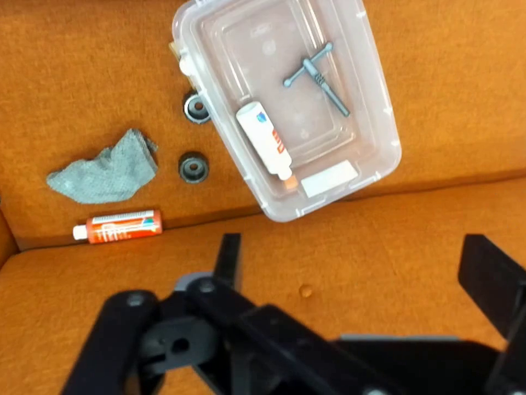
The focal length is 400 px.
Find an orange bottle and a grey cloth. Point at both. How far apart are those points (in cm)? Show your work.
Orange bottle: at (126, 227), depth ≈ 83.4 cm
Grey cloth: at (106, 173), depth ≈ 77.9 cm
Gap across the image ≈ 10.9 cm
Depth gap = 83.4 - 77.9 = 5.5 cm
Distance = sqrt(gap across the image^2 + depth gap^2) = sqrt(10.9^2 + 5.5^2) = 12.2 cm
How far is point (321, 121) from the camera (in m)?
0.780
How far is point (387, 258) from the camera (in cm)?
78.2
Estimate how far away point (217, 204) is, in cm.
87.6
